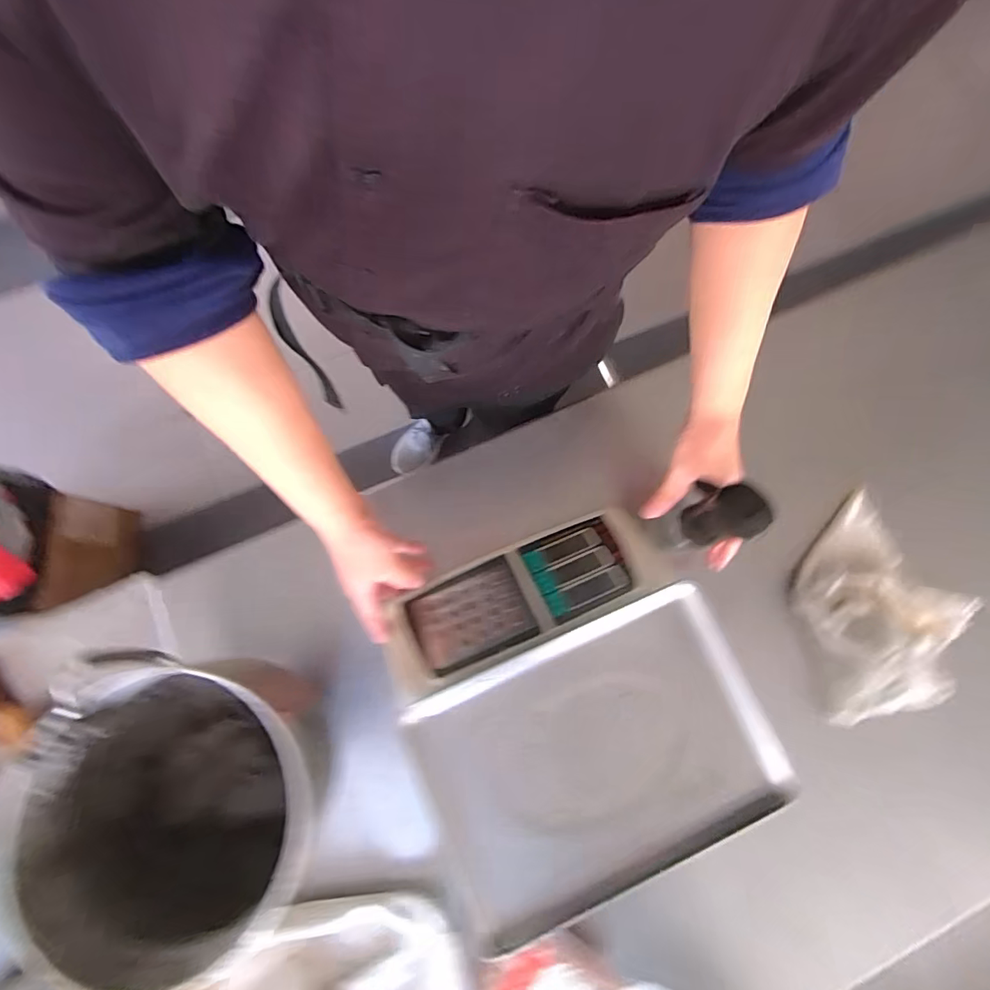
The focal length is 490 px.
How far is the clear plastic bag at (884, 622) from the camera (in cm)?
61.1
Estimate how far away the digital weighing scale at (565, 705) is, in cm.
53.5
